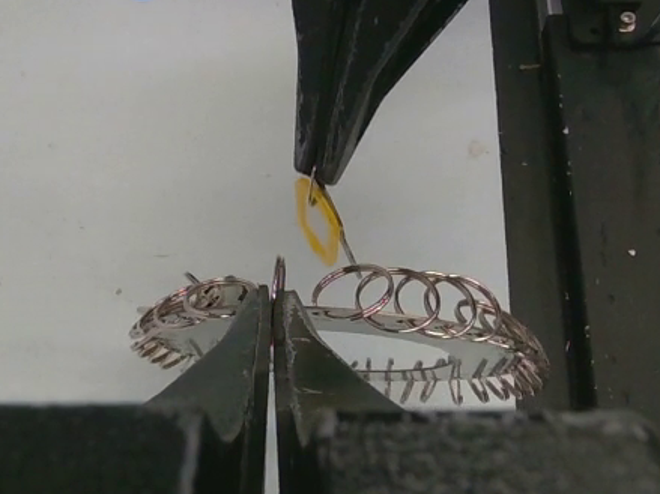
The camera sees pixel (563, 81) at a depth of 16.4 inches.
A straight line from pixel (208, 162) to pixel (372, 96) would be 10.6 inches long.
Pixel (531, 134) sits 16.4 inches from the camera.
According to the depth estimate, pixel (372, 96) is 6.3 inches from the camera.
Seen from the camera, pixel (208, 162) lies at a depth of 16.1 inches.
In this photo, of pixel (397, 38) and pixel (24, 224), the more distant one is pixel (24, 224).
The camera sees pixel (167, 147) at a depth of 16.4 inches.
